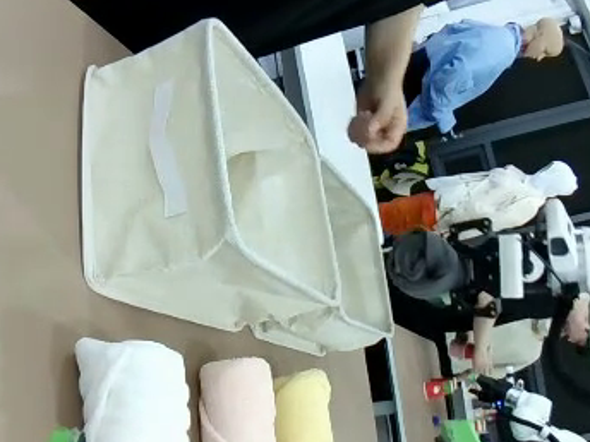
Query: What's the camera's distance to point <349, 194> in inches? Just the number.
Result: 37.7
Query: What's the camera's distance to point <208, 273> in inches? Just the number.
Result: 19.3
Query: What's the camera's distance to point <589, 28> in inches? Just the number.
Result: 163.2
